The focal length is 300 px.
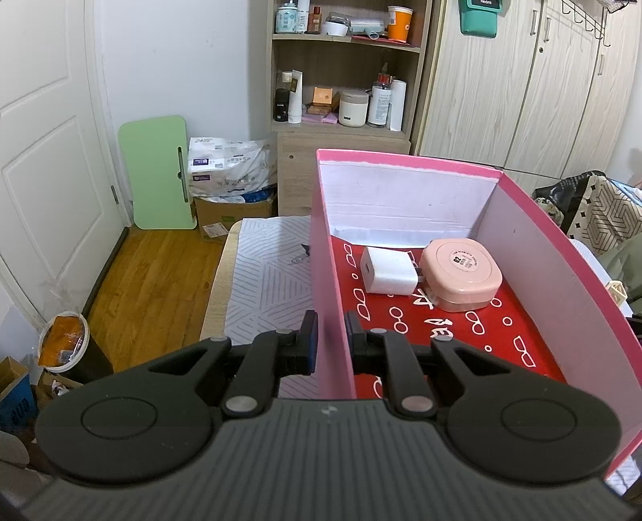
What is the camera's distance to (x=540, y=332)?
220mm

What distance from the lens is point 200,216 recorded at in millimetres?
1276

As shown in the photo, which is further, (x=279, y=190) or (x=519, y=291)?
(x=279, y=190)

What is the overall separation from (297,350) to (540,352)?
9.20 inches

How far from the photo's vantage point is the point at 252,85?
110.0 cm

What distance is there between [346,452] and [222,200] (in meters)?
1.28

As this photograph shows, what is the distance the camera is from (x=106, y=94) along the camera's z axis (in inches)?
39.07

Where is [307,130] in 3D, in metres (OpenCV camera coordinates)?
(-0.064, -0.383, 0.946)

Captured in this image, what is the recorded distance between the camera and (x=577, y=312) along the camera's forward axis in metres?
0.18

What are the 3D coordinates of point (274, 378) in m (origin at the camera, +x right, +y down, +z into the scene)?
(-0.013, 0.034, 0.071)

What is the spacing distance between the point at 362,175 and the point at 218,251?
3.892 feet

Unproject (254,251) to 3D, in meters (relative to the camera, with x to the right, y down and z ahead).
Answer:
(-0.076, 0.006, 0.313)

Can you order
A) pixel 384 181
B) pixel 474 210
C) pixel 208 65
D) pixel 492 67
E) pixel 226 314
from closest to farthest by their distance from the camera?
1. pixel 226 314
2. pixel 384 181
3. pixel 474 210
4. pixel 492 67
5. pixel 208 65

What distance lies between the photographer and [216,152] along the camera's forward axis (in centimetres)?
107.5

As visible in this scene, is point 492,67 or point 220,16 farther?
point 220,16

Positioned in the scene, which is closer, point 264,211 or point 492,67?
point 492,67

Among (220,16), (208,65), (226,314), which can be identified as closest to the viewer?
(226,314)

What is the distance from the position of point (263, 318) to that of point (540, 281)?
0.838 feet

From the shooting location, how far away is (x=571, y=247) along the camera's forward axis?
0.19 m

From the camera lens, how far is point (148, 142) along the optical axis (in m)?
1.18

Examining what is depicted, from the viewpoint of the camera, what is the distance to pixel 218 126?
3.988 feet

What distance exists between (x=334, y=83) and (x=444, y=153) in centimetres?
51.0

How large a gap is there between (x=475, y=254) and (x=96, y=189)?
1501 mm
